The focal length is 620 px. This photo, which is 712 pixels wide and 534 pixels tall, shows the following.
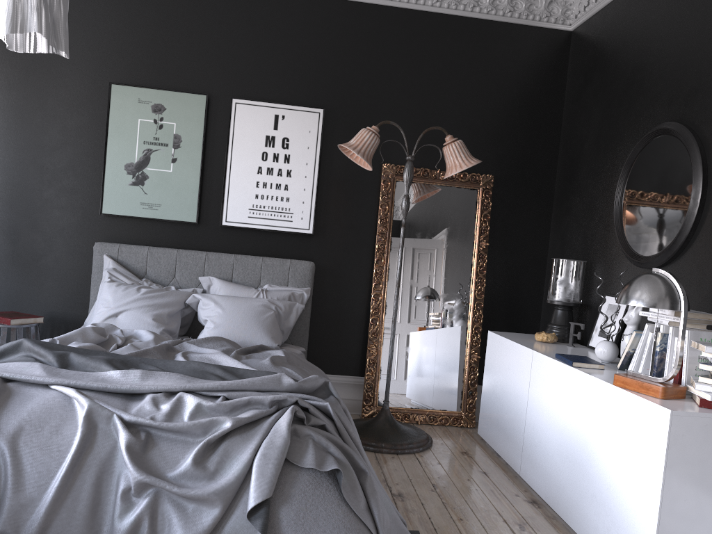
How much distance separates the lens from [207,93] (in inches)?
202

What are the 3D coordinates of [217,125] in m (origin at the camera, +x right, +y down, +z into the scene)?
(-1.16, -1.29, 5.16)

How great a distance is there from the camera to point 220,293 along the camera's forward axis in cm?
489

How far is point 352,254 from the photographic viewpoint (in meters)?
5.34

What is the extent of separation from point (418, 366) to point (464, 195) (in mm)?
1533

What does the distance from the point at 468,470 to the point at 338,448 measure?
1730mm

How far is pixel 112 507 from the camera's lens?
8.08 feet

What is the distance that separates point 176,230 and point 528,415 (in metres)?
3.15

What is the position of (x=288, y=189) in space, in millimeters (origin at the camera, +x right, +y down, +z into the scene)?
(-566, -758, 5200)

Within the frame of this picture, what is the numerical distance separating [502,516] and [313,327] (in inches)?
94.1

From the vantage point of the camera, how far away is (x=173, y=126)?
16.6ft

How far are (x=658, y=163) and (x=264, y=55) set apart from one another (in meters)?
3.18

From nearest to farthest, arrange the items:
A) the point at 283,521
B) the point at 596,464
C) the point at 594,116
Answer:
the point at 283,521, the point at 596,464, the point at 594,116

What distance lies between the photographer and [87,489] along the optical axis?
96.5 inches

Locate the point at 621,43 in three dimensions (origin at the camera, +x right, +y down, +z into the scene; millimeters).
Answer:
(1961, -1743, 4557)

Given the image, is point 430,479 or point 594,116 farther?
point 594,116

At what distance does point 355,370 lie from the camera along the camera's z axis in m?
5.40

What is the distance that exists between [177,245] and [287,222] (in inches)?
37.1

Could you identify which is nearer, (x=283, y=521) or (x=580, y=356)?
(x=283, y=521)

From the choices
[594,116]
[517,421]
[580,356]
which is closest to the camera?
[580,356]

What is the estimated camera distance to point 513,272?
18.0 feet

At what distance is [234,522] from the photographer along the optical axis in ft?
8.03
